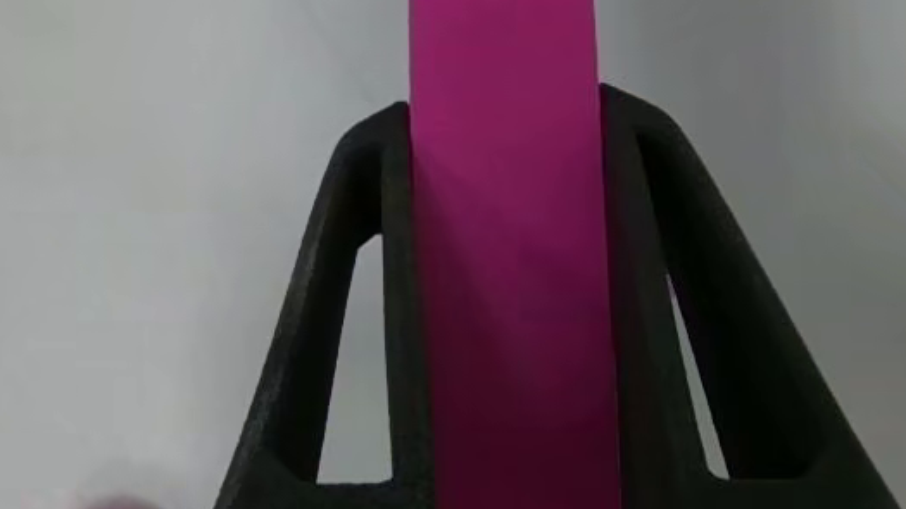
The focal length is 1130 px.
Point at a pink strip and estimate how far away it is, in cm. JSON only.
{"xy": [503, 47], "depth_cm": 12.3}
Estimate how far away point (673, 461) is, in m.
0.09
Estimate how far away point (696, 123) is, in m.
0.17
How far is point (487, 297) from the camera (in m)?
0.12
